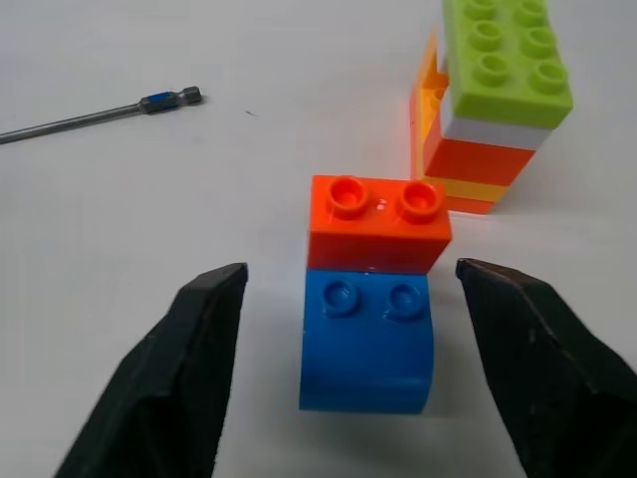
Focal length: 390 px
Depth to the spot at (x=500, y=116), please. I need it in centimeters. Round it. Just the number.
12
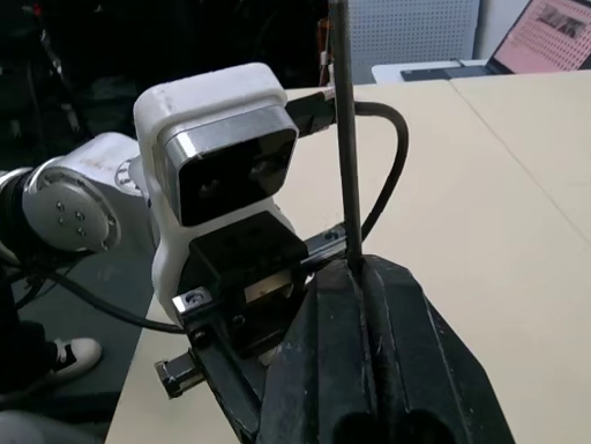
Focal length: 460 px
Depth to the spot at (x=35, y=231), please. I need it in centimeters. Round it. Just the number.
28
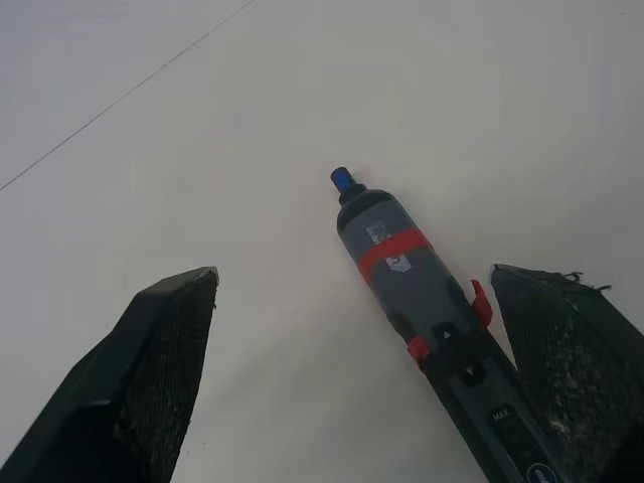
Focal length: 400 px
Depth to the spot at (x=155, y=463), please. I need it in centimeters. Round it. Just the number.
7
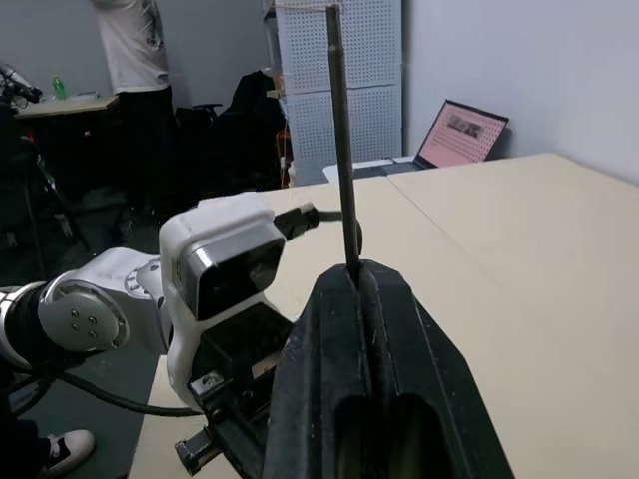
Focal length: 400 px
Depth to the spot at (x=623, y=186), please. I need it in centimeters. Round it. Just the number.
63
